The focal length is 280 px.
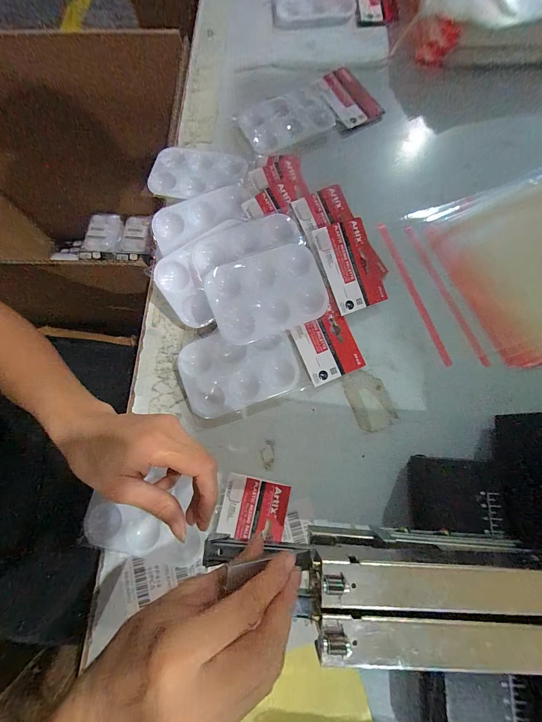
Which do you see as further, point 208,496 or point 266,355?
point 266,355

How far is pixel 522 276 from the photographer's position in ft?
1.136

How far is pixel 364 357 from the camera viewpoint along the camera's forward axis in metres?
0.320

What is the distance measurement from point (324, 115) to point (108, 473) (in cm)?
49.9

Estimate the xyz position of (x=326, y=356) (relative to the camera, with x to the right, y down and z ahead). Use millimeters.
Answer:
(63, -5, 316)

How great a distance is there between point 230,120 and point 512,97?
405mm

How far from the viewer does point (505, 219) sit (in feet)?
1.176

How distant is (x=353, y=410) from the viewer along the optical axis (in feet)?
1.024

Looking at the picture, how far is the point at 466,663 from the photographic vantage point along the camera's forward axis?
167 mm

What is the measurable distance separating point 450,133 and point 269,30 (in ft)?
1.003

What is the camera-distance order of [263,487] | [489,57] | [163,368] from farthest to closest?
[489,57] > [163,368] > [263,487]

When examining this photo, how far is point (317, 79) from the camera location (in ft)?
1.354

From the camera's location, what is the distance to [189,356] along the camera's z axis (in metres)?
0.312

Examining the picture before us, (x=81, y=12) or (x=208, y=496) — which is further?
(x=81, y=12)

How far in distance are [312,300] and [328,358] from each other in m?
0.067

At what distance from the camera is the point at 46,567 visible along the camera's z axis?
32.3 centimetres

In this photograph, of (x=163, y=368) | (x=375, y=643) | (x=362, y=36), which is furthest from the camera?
(x=362, y=36)

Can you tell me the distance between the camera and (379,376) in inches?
12.53

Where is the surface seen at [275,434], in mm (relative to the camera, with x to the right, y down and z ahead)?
(5, 80, 309)

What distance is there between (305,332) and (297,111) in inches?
12.68

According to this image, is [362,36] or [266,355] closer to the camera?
[266,355]

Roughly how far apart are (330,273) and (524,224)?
267 mm

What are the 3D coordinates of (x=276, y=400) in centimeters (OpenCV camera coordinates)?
(0.6, 4.4, 31.3)
